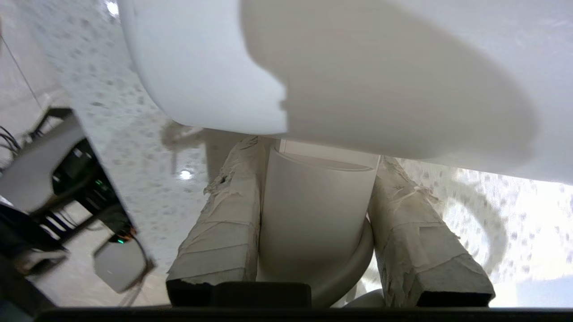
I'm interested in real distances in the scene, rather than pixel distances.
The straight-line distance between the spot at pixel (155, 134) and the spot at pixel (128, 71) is 34 mm.
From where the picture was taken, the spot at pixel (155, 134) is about 158 mm away.
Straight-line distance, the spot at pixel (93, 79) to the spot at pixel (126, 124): 26 mm.
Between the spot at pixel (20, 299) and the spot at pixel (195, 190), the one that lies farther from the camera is the spot at pixel (20, 299).
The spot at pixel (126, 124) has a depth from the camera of 156 mm.
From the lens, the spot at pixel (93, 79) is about 148 mm away.
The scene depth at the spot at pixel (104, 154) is 161 mm.
